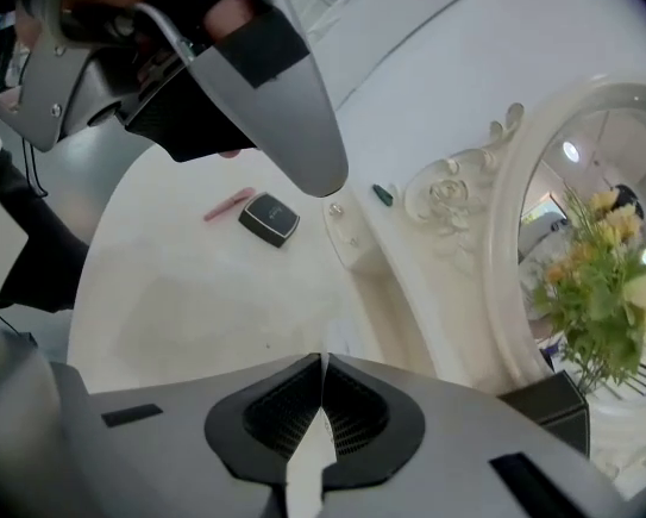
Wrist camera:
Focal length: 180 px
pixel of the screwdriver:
No screwdriver in view.
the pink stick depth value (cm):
21.5
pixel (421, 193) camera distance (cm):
30.8
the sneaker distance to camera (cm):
No sneaker in view.
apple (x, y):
Not in frame.
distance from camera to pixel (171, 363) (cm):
9.6
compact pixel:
(270, 219)
